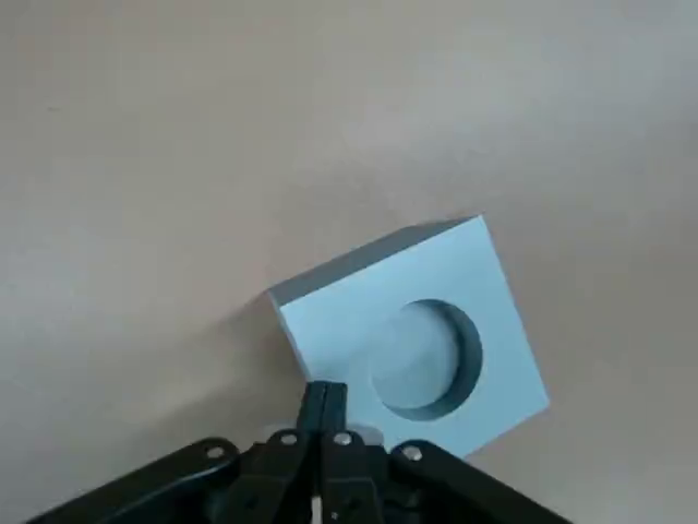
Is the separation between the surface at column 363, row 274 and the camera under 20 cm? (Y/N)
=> Y
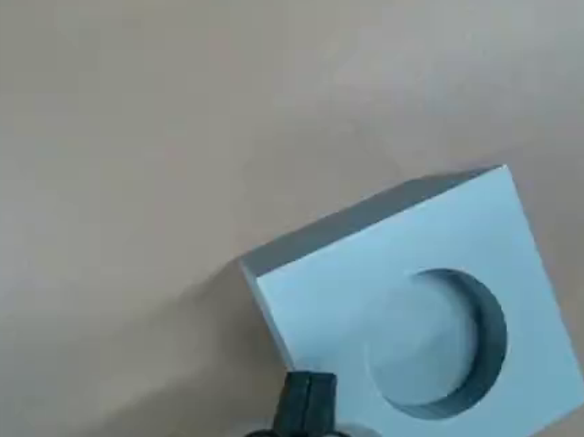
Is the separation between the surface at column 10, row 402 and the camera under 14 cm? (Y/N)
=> N
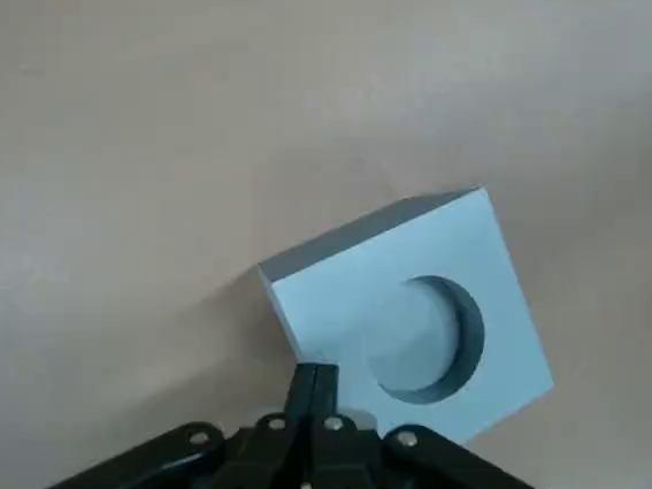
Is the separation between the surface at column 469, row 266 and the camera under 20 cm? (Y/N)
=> Y
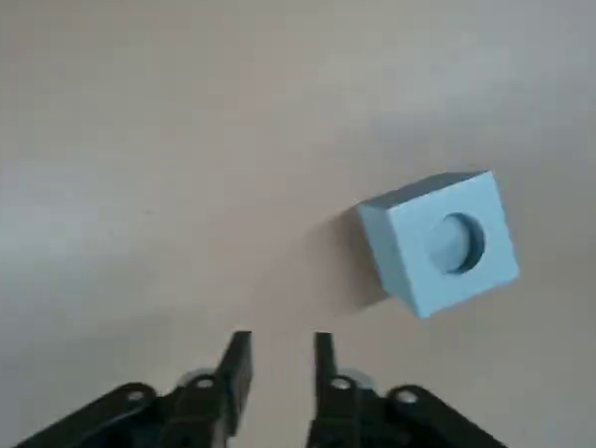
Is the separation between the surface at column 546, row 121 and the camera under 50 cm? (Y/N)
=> Y
